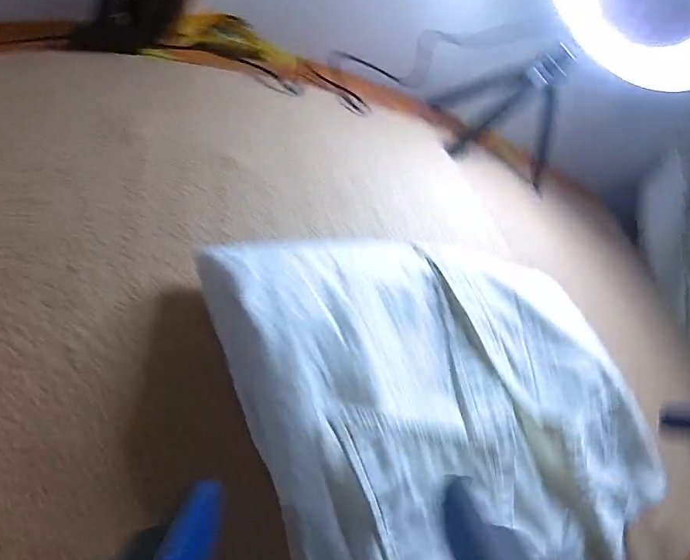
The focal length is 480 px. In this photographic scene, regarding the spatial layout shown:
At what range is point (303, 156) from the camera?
33.8 centimetres

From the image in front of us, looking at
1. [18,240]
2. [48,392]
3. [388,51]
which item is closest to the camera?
[48,392]

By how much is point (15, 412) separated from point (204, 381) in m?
0.08

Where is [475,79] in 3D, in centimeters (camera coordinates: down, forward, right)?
(-26.9, 57.1, 17.0)

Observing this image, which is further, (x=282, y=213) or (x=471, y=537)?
(x=282, y=213)

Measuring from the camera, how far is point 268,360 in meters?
0.17

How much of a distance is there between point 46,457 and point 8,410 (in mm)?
24

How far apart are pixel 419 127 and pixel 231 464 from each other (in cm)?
43.0

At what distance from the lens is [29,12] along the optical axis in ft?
1.03

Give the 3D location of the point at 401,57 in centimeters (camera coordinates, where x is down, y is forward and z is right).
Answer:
(-26.9, 52.3, 6.8)

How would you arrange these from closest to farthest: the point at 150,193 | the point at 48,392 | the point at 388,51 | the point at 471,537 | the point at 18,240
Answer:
the point at 471,537 → the point at 48,392 → the point at 18,240 → the point at 150,193 → the point at 388,51

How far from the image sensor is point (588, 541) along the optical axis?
19.2 centimetres

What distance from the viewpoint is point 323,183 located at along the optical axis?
0.33 metres

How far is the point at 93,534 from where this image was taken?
0.415ft

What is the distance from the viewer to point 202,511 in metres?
0.09

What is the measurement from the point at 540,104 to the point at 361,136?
395 mm

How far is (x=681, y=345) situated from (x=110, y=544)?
787mm

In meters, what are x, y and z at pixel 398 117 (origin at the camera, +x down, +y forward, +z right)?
(-0.175, 0.486, 0.057)

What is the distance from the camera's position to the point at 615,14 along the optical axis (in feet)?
1.36

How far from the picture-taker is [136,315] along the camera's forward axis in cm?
19.0

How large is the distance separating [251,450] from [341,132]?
0.29 m

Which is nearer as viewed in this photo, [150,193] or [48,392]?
[48,392]

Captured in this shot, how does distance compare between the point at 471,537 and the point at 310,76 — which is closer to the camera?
the point at 471,537
